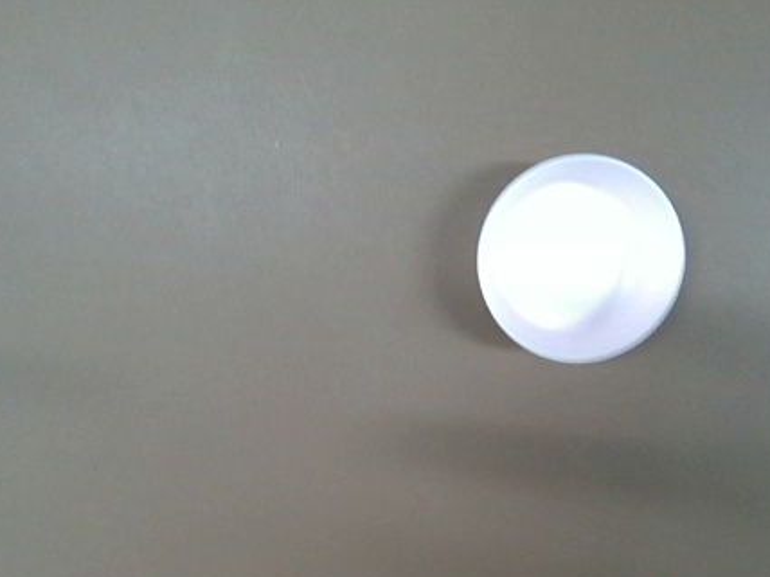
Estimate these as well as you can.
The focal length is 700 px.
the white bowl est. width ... 0.13 m
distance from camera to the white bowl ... 0.44 m
